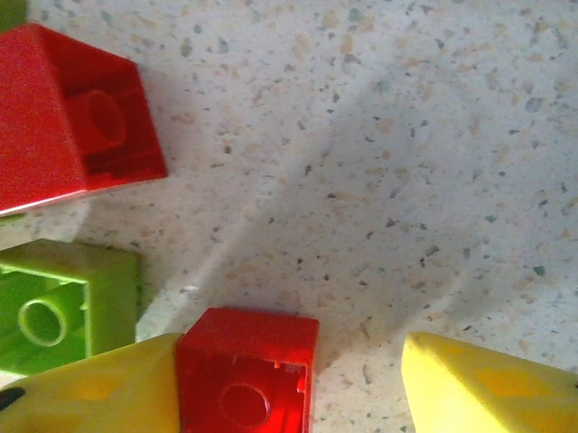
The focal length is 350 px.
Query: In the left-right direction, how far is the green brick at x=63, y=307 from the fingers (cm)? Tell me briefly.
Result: From here, 5.9 centimetres left.
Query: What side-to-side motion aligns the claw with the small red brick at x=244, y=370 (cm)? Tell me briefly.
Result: Something like 1.2 centimetres left.
